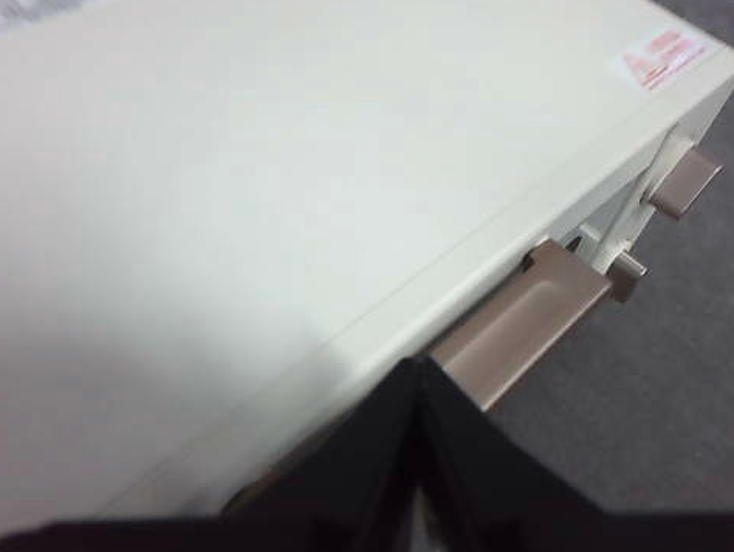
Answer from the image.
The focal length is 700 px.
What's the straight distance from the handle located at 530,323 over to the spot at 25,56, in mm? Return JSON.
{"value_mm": 190}
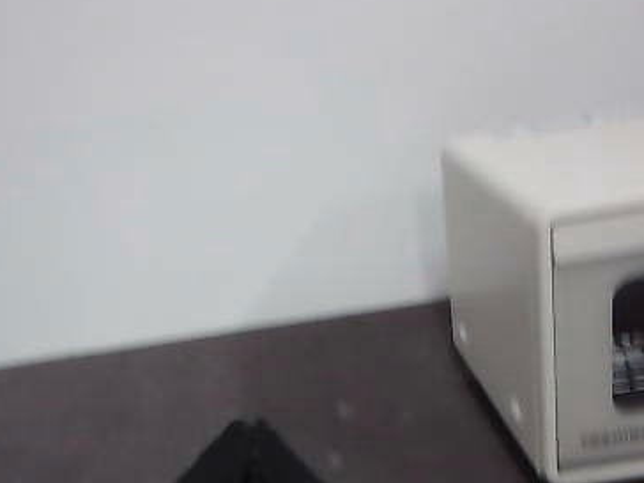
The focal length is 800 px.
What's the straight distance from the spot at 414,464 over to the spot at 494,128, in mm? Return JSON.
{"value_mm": 372}
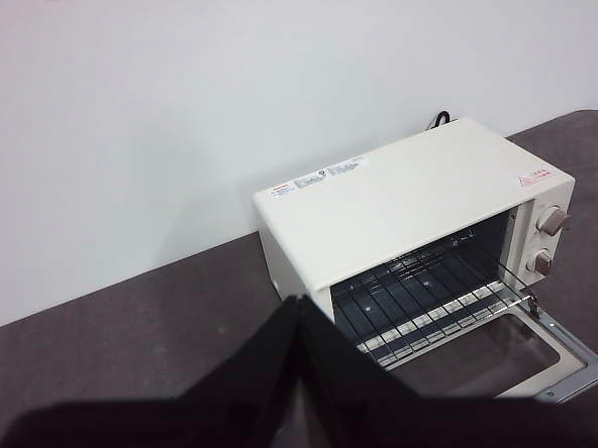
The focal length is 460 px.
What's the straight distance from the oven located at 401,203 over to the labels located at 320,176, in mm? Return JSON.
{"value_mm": 130}
